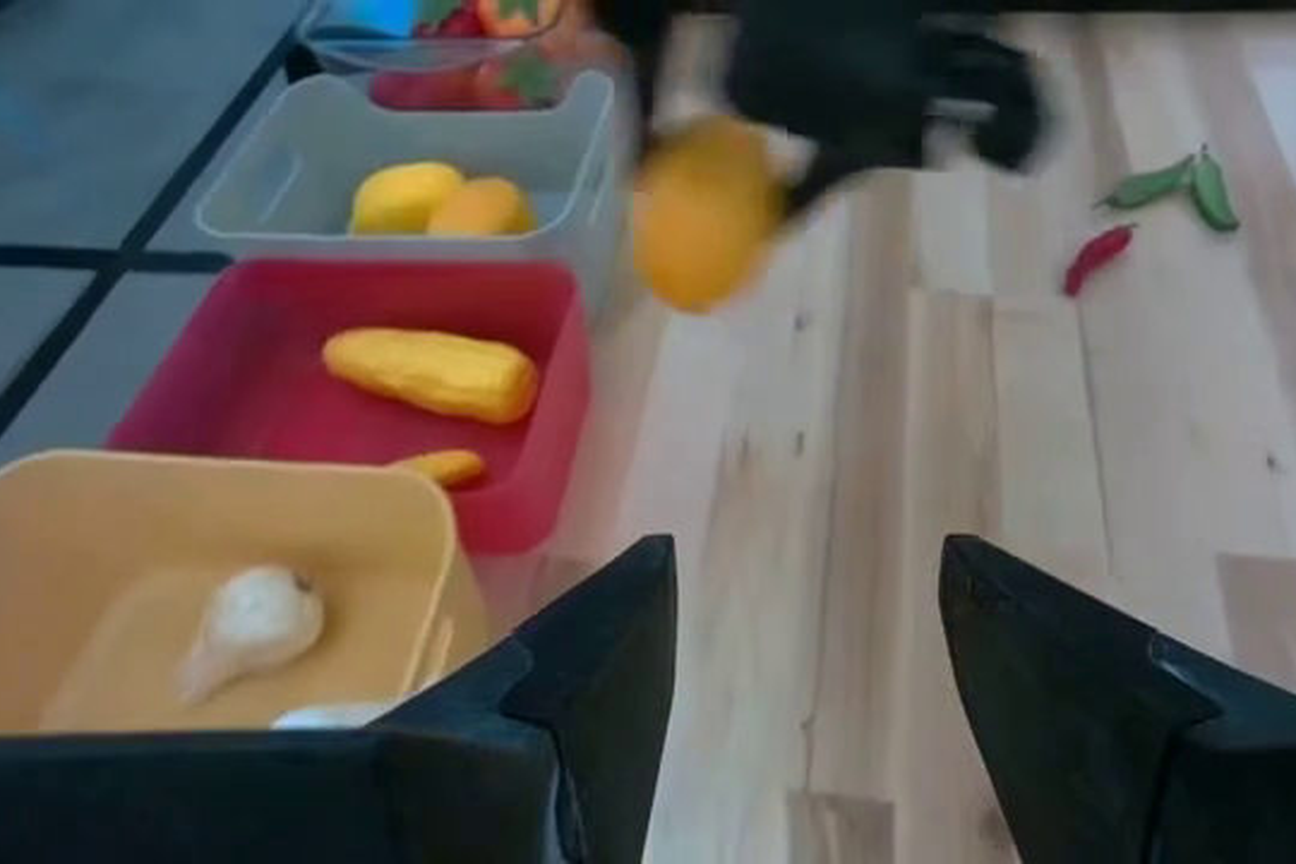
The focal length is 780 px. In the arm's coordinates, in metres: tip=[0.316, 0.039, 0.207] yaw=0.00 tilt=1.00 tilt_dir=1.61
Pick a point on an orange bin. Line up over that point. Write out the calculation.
Orange bin: at (109, 536)
Where the gripper would land: (804, 852)
Gap right in the image ≈ -0.292 m
Gap up in the image ≈ 0.115 m
Image right, in the arm's axes = (cos(yaw), sin(yaw)) = (cos(0.00), sin(0.00)) = (1.000, 0.000)
Image up, in the arm's axes = (-sin(yaw), cos(yaw)) = (0.000, 1.000)
Move = gap right × image right + gap up × image up = -0.292 × (1.000, 0.000) + 0.115 × (0.000, 1.000) = (-0.292, 0.115) m
New position = tip + move = (0.316, 0.039) + (-0.292, 0.115) = (0.024, 0.154) m
Length of the move = √((-0.292)² + 0.115²) = 0.314 m
Lined up already (within 0.02 m)? 0.314 ≥ 0.02, so no
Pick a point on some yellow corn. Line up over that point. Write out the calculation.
Yellow corn: at (459, 375)
Where the gripper would land: (804, 852)
Gap right in the image ≈ -0.154 m
Gap up in the image ≈ 0.196 m
Image right, in the arm's axes = (cos(yaw), sin(yaw)) = (cos(0.00), sin(0.00)) = (1.000, 0.000)
Image up, in the arm's axes = (-sin(yaw), cos(yaw)) = (0.000, 1.000)
Move = gap right × image right + gap up × image up = -0.154 × (1.000, 0.000) + 0.196 × (0.000, 1.000) = (-0.154, 0.196) m
New position = tip + move = (0.316, 0.039) + (-0.154, 0.196) = (0.162, 0.235) m
Length of the move = √((-0.154)² + 0.196²) = 0.249 m
Lined up already (within 0.02 m)? 0.249 ≥ 0.02, so no
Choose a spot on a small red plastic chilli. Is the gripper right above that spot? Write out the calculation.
Small red plastic chilli: at (1105, 248)
Where the gripper would land: (804, 852)
Gap right in the image ≈ 0.177 m
Gap up in the image ≈ 0.289 m
Image right, in the arm's axes = (cos(yaw), sin(yaw)) = (cos(0.00), sin(0.00)) = (1.000, 0.000)
Image up, in the arm's axes = (-sin(yaw), cos(yaw)) = (0.000, 1.000)
Move = gap right × image right + gap up × image up = 0.177 × (1.000, 0.000) + 0.289 × (0.000, 1.000) = (0.177, 0.289) m
New position = tip + move = (0.316, 0.039) + (0.177, 0.289) = (0.493, 0.328) m
Length of the move = √(0.177² + 0.289²) = 0.339 m
Lined up (within 0.02 m)? 0.339 ≥ 0.02, so no
